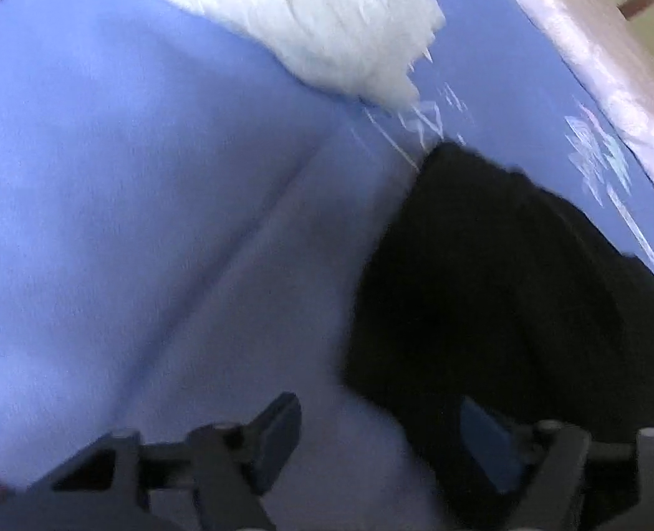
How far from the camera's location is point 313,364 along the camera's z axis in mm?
210

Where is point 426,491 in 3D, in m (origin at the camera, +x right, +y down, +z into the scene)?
(0.049, 0.116, 0.213)

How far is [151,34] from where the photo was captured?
23.1cm

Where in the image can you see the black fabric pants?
(513, 303)

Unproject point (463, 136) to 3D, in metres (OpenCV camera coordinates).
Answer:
(0.120, -0.117, 0.392)

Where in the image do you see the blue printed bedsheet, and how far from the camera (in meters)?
(95, 191), 0.182 meters

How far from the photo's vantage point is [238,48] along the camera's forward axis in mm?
266

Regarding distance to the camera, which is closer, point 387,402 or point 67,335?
point 67,335

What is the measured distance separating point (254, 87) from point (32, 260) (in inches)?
6.37

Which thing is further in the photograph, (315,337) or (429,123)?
(429,123)

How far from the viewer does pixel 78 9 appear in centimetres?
20.9

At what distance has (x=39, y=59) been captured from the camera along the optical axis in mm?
186

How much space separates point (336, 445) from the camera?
199 millimetres

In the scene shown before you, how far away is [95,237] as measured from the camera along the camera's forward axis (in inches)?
6.90

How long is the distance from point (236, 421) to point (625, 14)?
2.253 meters

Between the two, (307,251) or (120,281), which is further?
(307,251)

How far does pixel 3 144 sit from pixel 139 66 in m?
0.086

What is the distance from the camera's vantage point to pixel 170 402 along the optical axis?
0.168m
